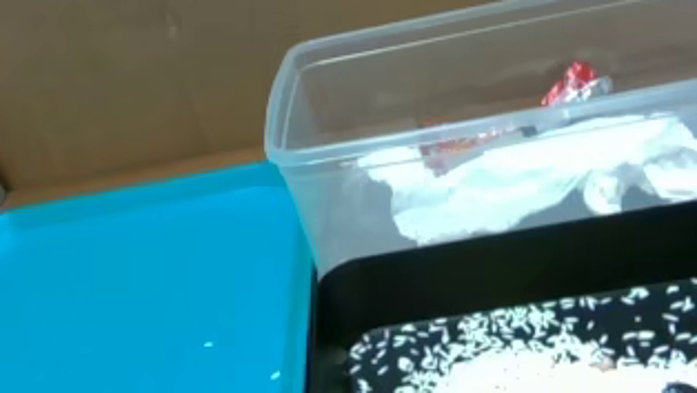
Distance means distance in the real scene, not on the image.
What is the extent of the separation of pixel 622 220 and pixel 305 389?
0.581 ft

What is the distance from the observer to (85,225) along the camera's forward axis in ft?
1.850

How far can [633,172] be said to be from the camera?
390 millimetres

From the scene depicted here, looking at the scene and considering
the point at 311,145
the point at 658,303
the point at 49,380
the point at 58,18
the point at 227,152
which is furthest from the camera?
the point at 227,152

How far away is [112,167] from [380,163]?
386 millimetres

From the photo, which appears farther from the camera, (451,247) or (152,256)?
(152,256)

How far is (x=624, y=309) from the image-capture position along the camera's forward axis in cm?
36.7

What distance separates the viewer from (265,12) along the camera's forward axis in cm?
58.7

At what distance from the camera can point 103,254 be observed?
0.518 meters

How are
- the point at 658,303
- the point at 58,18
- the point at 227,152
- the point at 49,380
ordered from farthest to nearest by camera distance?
the point at 227,152 > the point at 58,18 > the point at 49,380 > the point at 658,303

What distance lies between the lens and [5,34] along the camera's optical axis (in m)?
0.597

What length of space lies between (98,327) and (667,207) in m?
0.327

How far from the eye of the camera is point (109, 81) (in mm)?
619

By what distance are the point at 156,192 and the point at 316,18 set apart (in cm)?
19.2

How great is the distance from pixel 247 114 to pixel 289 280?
0.771ft

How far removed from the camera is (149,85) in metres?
0.621

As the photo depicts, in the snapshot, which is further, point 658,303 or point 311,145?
point 311,145

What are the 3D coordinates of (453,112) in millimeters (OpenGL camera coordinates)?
(76, 62, -532)

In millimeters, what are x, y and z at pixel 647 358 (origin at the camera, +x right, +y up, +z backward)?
(134, -73, -338)

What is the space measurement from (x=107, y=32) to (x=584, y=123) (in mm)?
410

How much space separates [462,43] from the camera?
507mm

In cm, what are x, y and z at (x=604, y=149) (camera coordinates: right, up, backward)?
(13.0, 2.4, -37.7)

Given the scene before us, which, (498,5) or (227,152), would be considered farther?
(227,152)
